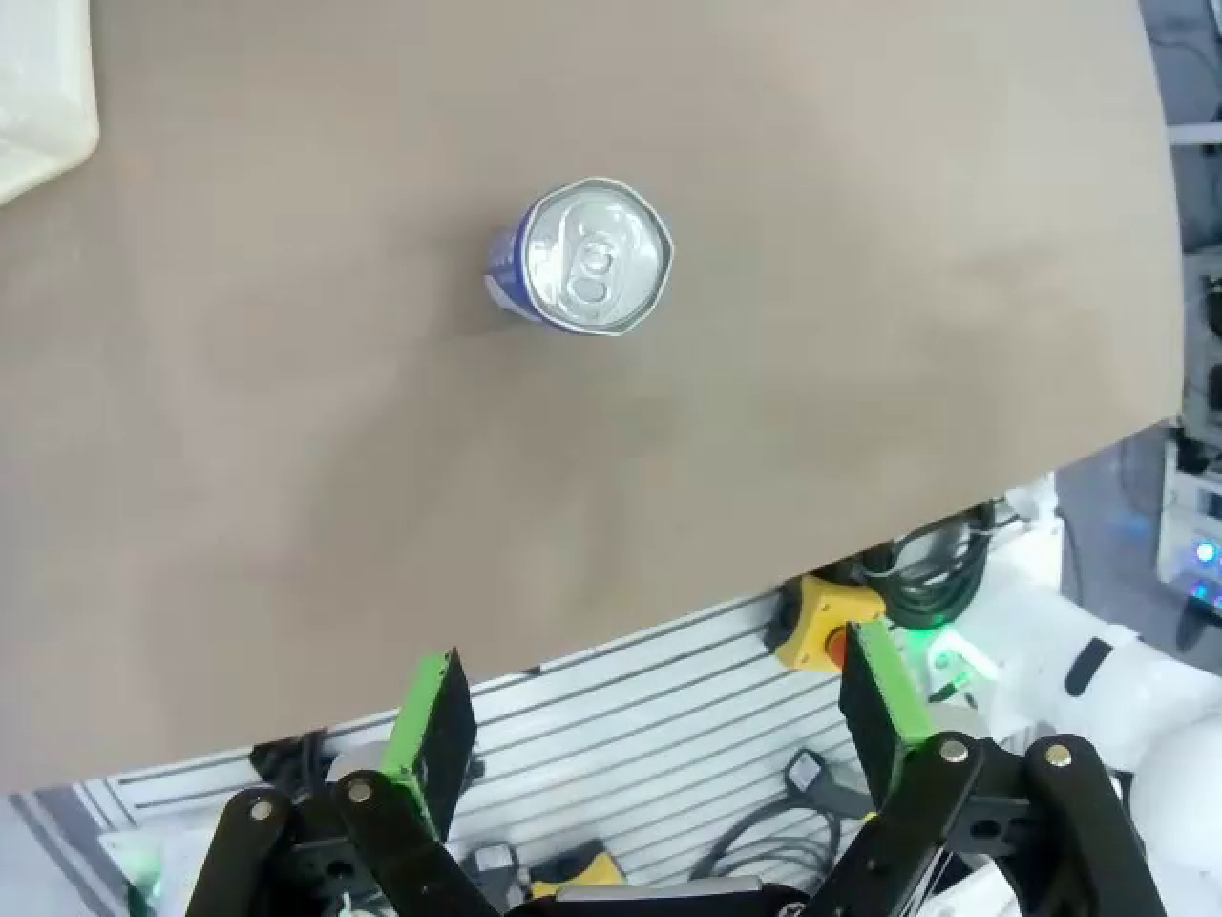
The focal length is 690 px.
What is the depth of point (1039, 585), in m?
0.608
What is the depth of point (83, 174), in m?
0.258
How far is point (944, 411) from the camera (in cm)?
42.9
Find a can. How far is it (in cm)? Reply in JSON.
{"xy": [583, 266], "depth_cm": 21.7}
